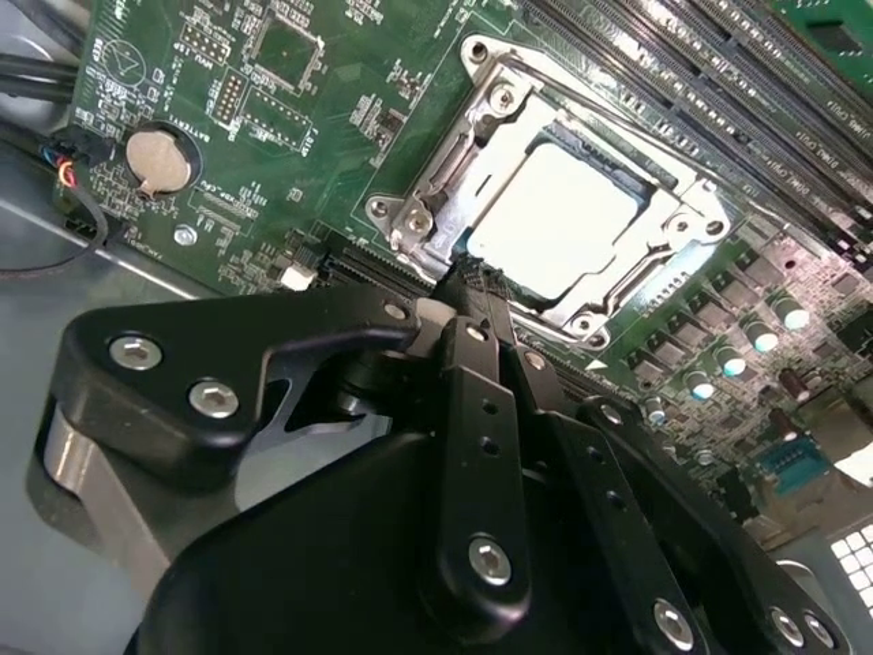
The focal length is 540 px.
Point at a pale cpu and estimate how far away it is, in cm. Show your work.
Location: (553, 219)
Endpoints: (514, 282), (595, 170)
Apparent span = sqrt((595 - 514)**2 + (282 - 170)**2) = 138 px
Real span ~ 4.3 cm
Depth = focal length * real span / apparent span = 540 * 4.3 / 138 = 16.8 cm
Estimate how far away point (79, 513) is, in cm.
7.6
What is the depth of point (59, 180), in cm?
17.8
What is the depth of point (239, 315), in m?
0.087
